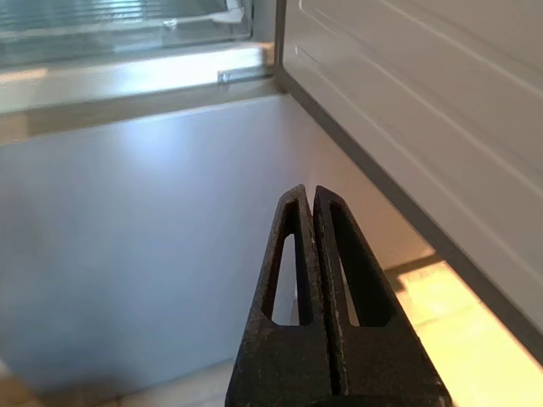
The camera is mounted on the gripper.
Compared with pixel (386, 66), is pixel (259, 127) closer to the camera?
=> No
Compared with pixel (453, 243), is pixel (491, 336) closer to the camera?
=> No
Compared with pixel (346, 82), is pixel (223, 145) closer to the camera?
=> No
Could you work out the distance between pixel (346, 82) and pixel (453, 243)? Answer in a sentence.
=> The segment joining pixel (346, 82) and pixel (453, 243) has a length of 19.6 cm.
